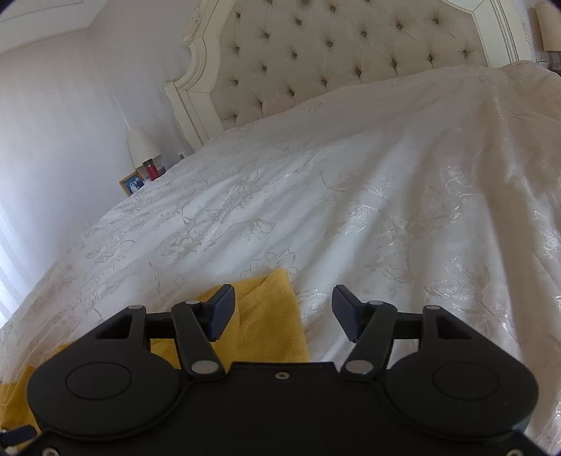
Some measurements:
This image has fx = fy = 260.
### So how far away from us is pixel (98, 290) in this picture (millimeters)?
Close to 372 mm.

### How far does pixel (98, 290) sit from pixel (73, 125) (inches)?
roughly 57.5 in

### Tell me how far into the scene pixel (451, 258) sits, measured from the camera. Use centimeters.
Approximately 18.4 cm.

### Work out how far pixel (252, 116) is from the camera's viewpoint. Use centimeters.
Pixel (252, 116) sits about 115.4 cm away.

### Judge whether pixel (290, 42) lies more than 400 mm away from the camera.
Yes.

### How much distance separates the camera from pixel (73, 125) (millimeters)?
Its depth is about 1135 mm.

